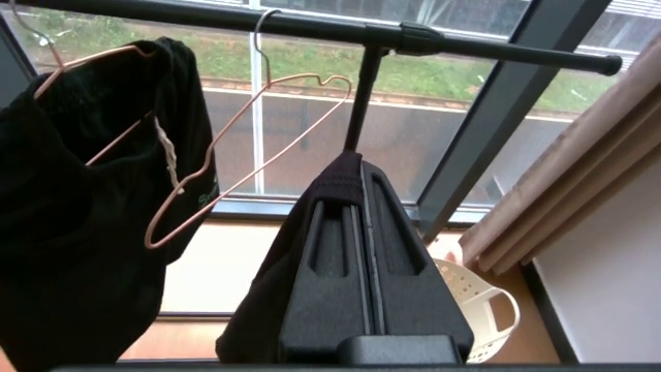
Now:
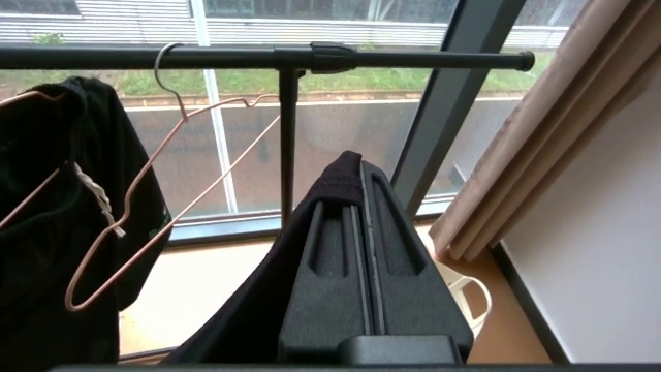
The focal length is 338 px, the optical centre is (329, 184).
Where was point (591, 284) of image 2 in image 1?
[628, 316]
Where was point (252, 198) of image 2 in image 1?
[288, 182]
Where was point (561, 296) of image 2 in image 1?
[592, 323]
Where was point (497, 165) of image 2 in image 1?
[543, 179]
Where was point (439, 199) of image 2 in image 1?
[474, 209]
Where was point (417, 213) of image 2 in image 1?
[450, 220]
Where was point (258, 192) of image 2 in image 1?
[295, 176]
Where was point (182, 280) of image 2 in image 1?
[213, 251]
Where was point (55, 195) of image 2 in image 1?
[134, 144]
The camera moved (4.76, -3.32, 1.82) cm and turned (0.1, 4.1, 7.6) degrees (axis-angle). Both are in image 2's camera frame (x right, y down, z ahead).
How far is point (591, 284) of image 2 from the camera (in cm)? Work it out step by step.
Same point in image 1: (628, 316)
Lens distortion: small
Corrected for the turn = (628, 316) rotated by (-0.1, -4.1, -7.6) degrees = (601, 272)
Parallax in y = 272 - 284 = -12 px
Pixels from centre = 272 - 184 = 88 px
Depth = (focal length * move down - pixels from centre * move ahead) / parallax = (338 * (-3.32) - 88 * 1.82) / (-12) = (-1122.16 - 160.16) / (-12) = -1282.32 / (-12) = 106.9 cm
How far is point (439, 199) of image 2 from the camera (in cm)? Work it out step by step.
Same point in image 1: (474, 209)
Lens distortion: small
Corrected for the turn = (474, 209) rotated by (-0.1, -4.1, -7.6) degrees = (448, 192)
Parallax in x = 448 - 439 = 9 px, too small to triangulate
Estimated depth: about 148.8 cm
